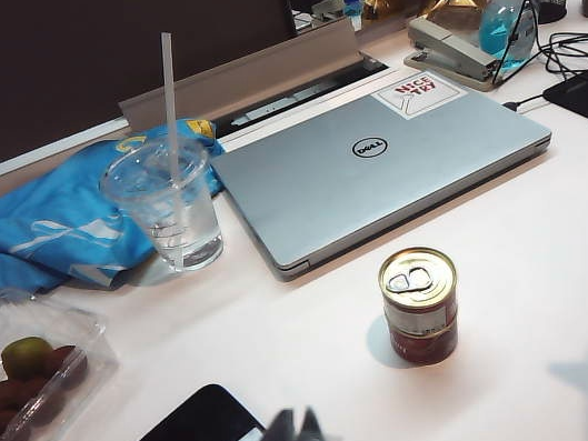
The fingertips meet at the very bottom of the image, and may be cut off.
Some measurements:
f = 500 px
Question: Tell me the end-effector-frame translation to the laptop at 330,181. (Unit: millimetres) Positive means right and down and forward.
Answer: [-12, 137, 427]

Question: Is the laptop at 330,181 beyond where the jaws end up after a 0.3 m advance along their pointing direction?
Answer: yep

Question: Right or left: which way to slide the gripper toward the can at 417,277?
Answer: right

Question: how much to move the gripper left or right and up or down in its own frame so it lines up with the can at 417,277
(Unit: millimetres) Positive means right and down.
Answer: [57, 122]

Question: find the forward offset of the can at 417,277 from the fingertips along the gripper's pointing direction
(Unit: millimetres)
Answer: 229

